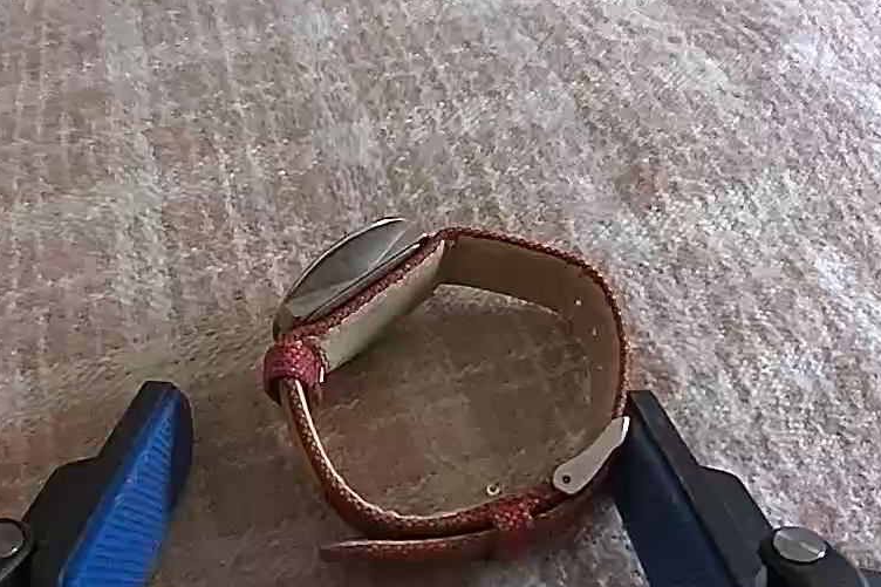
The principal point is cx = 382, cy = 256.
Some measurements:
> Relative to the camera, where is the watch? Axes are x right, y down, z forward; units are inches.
0.0, 0.4, 4.6
